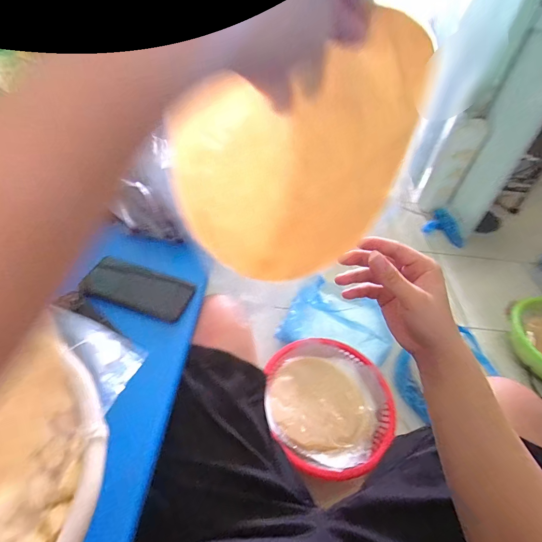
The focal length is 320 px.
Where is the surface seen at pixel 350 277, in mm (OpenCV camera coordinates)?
(87, 7, 348)

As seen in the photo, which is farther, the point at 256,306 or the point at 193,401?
the point at 256,306

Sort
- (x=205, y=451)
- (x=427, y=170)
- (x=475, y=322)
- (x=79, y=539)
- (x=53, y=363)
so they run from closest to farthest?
(x=79, y=539), (x=53, y=363), (x=205, y=451), (x=475, y=322), (x=427, y=170)

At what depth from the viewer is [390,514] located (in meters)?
0.400

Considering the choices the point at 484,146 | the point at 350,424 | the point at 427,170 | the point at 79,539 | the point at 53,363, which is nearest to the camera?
the point at 79,539

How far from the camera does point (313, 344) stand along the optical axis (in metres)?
0.890

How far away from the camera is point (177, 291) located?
1.597ft

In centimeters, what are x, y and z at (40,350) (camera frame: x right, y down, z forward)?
(-22.1, 7.6, 31.0)

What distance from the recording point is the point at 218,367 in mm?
453

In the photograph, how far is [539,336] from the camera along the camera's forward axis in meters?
1.124

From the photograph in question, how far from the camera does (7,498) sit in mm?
255

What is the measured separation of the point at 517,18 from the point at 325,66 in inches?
64.09

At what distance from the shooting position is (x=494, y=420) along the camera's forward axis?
0.314 metres

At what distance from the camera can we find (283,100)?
7.96 inches

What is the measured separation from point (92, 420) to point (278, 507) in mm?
255

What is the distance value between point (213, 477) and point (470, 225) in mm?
1727

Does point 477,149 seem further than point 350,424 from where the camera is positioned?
Yes

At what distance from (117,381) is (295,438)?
0.558 metres

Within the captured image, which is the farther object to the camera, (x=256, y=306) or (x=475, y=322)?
(x=475, y=322)

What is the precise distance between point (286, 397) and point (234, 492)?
0.415 metres

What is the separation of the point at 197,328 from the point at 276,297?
0.574 meters

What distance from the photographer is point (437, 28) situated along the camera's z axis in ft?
5.359

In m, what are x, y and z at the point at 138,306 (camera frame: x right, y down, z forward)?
(-0.199, 0.054, 0.480)
